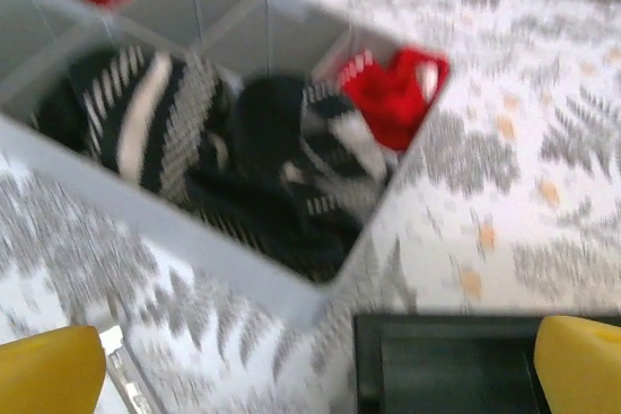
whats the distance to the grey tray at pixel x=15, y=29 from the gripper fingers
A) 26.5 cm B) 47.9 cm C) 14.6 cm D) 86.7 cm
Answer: A)
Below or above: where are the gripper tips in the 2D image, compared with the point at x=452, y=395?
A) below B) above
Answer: B)
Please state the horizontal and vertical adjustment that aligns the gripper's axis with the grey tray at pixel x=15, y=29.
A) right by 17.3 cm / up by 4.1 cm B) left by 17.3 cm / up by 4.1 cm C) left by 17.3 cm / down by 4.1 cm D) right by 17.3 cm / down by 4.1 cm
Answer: B)
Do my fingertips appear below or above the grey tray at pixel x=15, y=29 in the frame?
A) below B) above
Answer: A)
